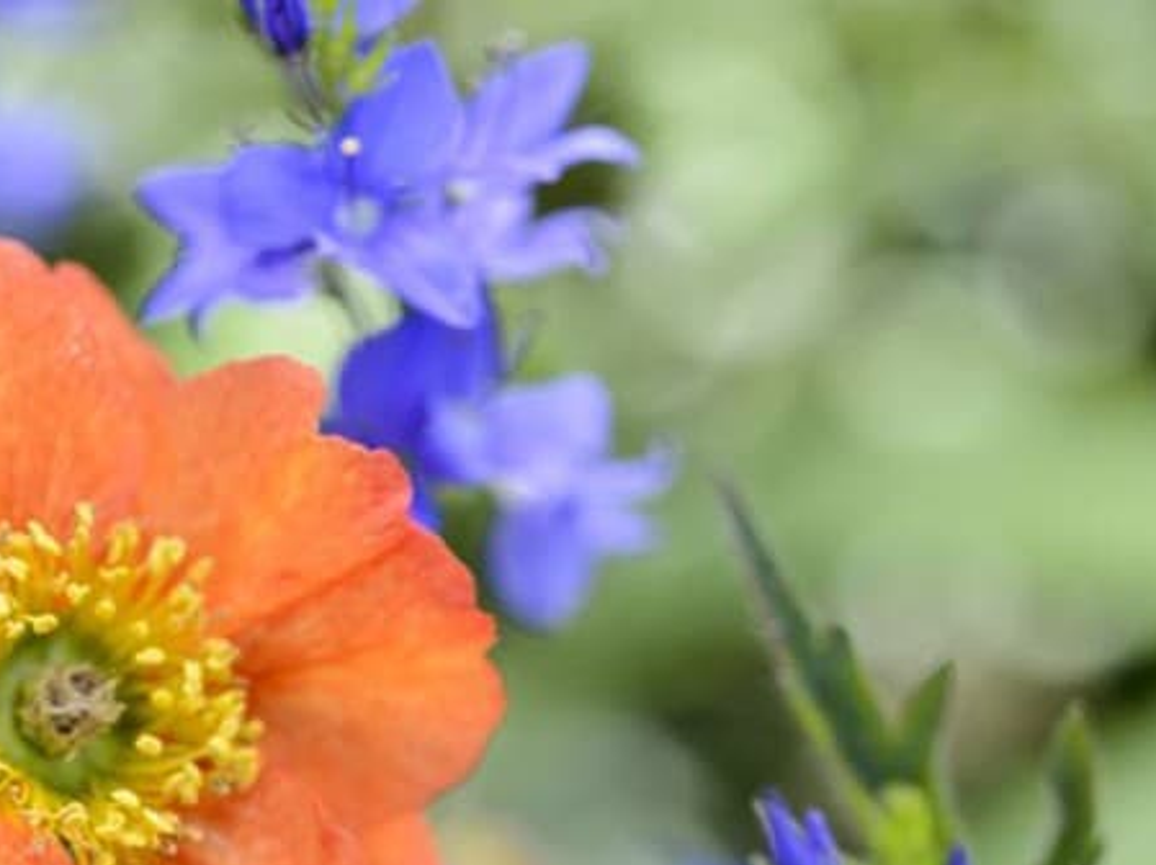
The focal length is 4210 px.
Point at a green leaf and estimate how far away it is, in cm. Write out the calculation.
Location: (840, 683)
Endpoints: (722, 485), (946, 830)
Size in the image = √((946 − 722)² + (830 − 485)²) = 411 px
True size ≈ 1.9 cm
Depth = focal length × true size / size in the image = 4210 × 1.9 / 411 = 19.5 cm
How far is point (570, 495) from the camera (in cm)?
21.5
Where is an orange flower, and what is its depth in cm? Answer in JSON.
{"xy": [52, 719], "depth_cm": 19.9}
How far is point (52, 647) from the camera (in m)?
0.202
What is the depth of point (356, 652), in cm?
19.7
